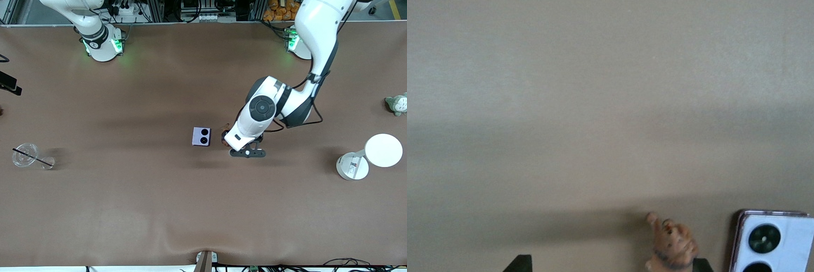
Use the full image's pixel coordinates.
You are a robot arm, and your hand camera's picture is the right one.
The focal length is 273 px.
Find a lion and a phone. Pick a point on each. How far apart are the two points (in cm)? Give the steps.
Lion: pixel (669, 264), depth ~ 20.9 cm
Phone: pixel (772, 252), depth ~ 25.7 cm
Gap across the image ~ 10.5 cm
Depth gap = 25.7 - 20.9 = 4.8 cm
Distance = sqrt(gap across the image**2 + depth gap**2) = sqrt(10.5**2 + 4.8**2) = 11.5 cm
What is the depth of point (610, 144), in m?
0.24
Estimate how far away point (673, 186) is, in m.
0.26
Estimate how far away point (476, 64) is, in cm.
22.2
